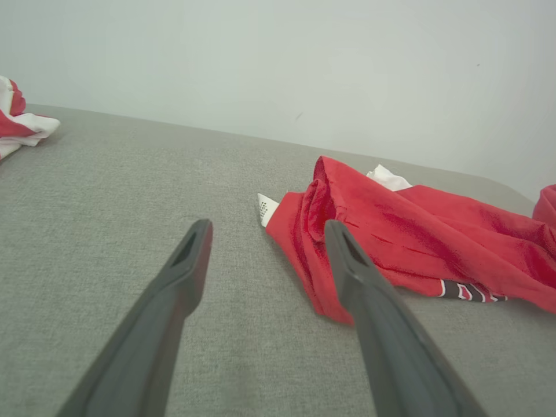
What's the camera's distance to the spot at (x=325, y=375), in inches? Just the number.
6.8
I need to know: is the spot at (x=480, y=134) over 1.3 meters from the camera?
no
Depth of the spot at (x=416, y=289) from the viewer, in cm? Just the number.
23.5
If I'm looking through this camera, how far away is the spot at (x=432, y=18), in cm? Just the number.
59.9
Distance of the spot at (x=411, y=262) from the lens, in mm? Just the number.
237
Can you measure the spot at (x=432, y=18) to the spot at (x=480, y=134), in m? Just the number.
0.353
